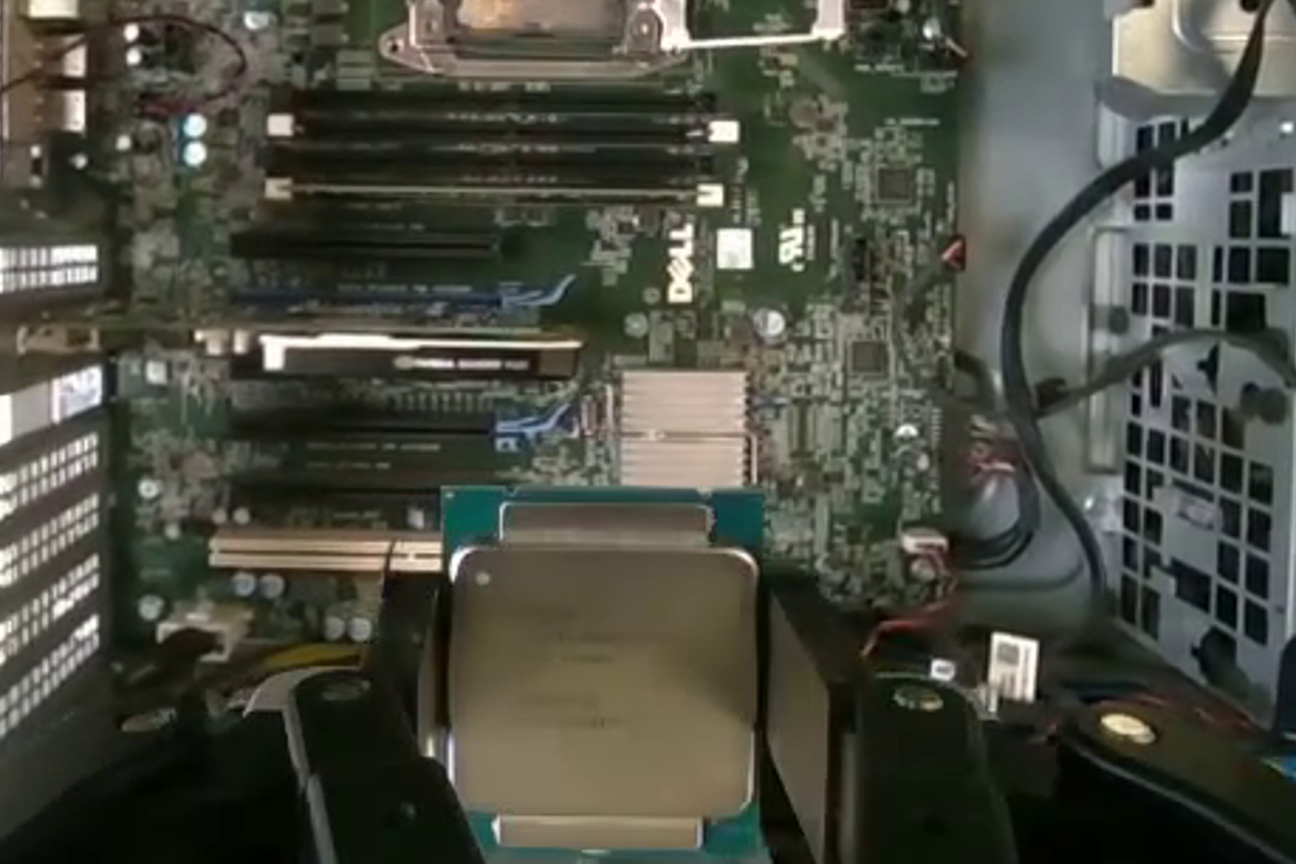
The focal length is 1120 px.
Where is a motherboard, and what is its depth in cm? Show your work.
Position in the image: (523, 162)
Endpoints: (98, 171), (956, 152)
Size in pixels = √((956 - 98)² + (171 - 152)²) = 858 px
Real size ≈ 28.9 cm
Distance from the camera = focal length × real size / size in pixels = 1120 × 28.9 / 858 = 37.7 cm
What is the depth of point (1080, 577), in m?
0.383
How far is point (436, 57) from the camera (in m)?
0.373
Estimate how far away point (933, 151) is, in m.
0.375
